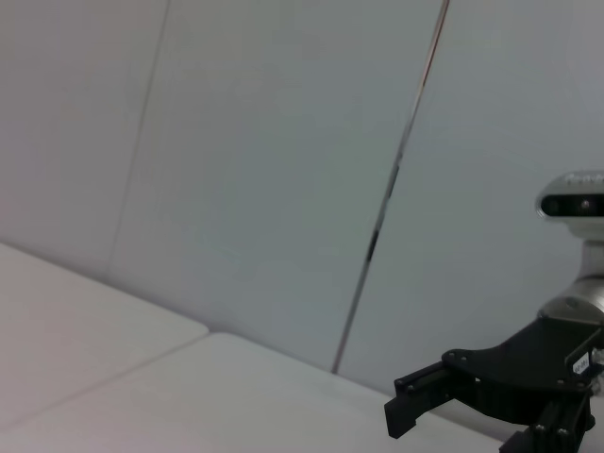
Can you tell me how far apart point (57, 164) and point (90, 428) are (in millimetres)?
535

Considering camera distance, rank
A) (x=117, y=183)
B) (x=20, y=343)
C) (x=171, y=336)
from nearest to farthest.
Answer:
(x=20, y=343), (x=171, y=336), (x=117, y=183)

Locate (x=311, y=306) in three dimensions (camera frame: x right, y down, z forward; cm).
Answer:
(2.1, 10.4, 79.0)

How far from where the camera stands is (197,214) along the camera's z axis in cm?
84.1

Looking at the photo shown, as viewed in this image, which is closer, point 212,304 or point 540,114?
point 540,114

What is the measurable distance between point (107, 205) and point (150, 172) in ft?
0.304

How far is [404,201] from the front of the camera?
2.436ft

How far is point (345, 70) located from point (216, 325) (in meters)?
0.400

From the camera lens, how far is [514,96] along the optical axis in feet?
2.274

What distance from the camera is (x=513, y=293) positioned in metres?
0.708

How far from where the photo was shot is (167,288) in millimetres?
865

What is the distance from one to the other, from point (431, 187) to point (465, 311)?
0.534 ft

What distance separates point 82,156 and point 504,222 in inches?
24.60

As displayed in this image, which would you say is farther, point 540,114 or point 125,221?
point 125,221

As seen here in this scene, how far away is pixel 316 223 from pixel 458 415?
1.004ft

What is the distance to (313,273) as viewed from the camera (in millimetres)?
787

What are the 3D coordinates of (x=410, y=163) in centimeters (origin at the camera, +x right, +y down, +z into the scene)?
(14.5, -8.6, 73.7)

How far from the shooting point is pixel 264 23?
0.788 metres

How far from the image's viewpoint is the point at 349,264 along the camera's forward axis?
2.527ft

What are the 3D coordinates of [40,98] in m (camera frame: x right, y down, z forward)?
(-0.402, -0.208, 0.912)

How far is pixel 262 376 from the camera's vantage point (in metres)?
0.708

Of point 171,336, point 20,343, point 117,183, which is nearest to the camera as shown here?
point 20,343

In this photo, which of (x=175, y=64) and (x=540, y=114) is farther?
(x=175, y=64)
